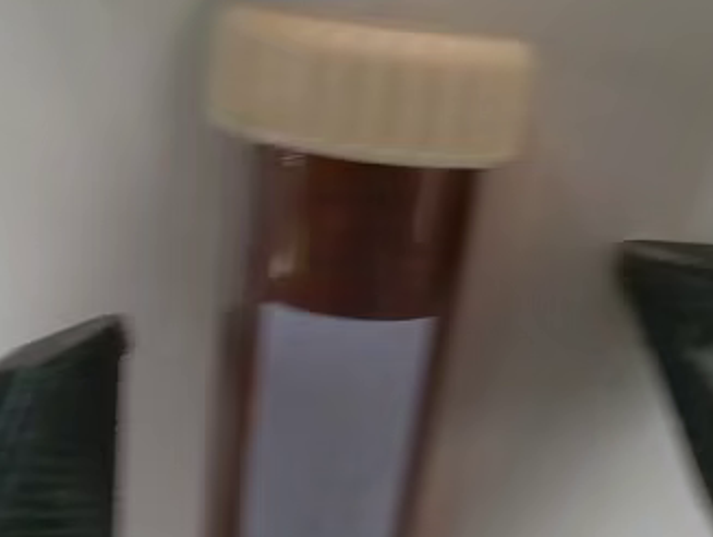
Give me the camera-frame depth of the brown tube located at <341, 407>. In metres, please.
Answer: I'd estimate 0.094m.
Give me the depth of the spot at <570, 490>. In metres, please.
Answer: I'd estimate 0.110m.
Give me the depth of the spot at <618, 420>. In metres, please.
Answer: I'd estimate 0.107m.
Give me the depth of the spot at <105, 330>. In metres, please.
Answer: I'd estimate 0.105m.
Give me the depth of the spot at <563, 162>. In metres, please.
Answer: I'd estimate 0.103m.
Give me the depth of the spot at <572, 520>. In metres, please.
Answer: I'd estimate 0.111m.
